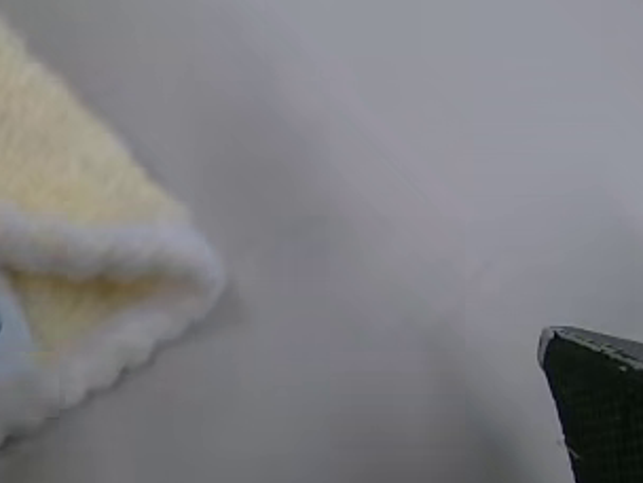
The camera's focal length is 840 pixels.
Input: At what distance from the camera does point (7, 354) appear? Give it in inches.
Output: 4.6 inches.
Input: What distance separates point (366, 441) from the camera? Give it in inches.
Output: 5.5 inches.
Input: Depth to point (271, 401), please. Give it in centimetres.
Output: 13.5 centimetres.
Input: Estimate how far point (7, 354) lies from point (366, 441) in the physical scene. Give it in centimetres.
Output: 6.0 centimetres.
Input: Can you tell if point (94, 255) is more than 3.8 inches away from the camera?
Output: Yes.
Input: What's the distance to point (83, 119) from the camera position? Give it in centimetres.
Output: 13.7 centimetres.
